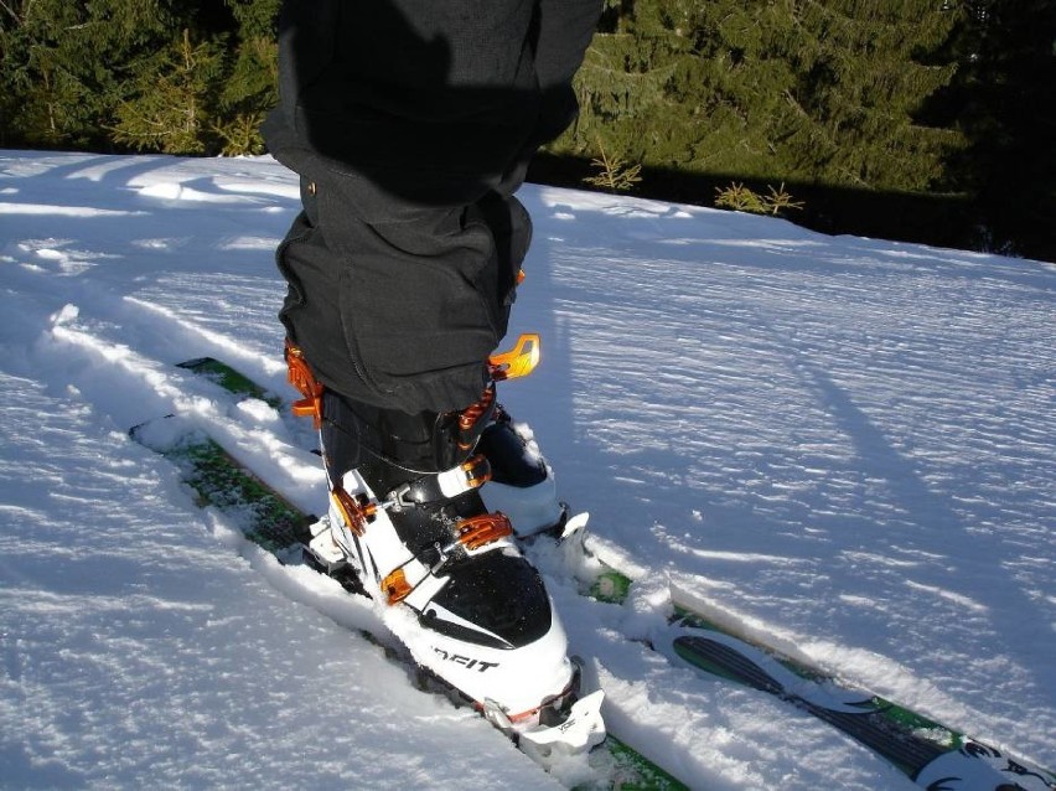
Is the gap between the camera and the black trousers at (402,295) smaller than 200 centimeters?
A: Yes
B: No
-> A
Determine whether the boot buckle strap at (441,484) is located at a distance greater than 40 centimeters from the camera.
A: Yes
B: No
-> A
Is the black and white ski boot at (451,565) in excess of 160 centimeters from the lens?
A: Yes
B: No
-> B
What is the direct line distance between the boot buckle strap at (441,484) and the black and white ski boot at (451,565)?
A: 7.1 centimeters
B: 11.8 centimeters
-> A
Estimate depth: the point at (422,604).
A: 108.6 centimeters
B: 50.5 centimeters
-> A
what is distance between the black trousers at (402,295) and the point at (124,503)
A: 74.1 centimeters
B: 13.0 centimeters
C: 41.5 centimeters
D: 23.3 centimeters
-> C
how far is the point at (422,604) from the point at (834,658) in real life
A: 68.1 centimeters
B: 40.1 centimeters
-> B
